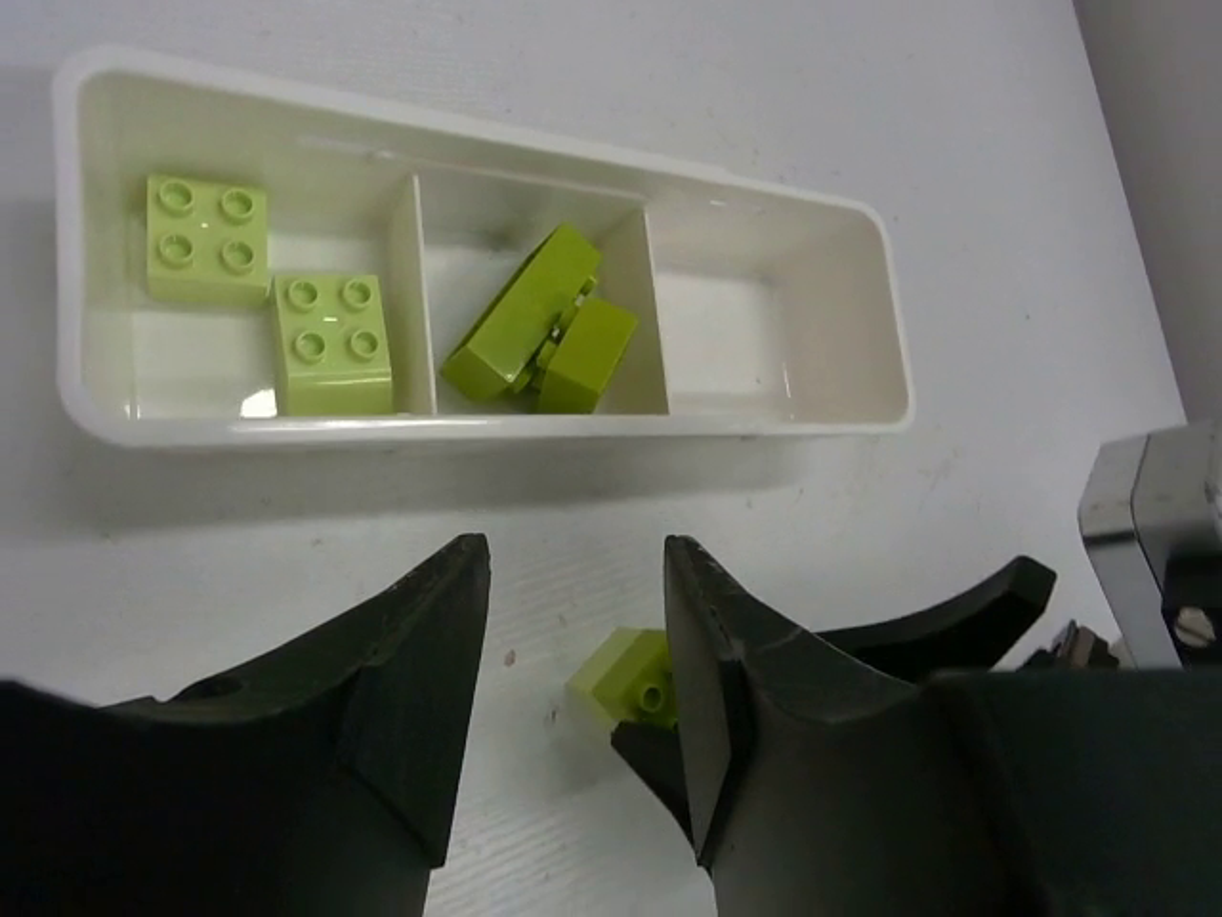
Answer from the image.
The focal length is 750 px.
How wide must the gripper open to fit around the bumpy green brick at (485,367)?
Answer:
Approximately 2.0 cm.
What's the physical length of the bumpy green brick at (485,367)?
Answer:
I make the bumpy green brick at (485,367) about 6.9 cm.
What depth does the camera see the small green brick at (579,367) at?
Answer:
23.8 cm, roughly.
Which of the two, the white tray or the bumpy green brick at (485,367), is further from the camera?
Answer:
The white tray, by depth.
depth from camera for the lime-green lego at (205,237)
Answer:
I'd estimate 21.5 cm.
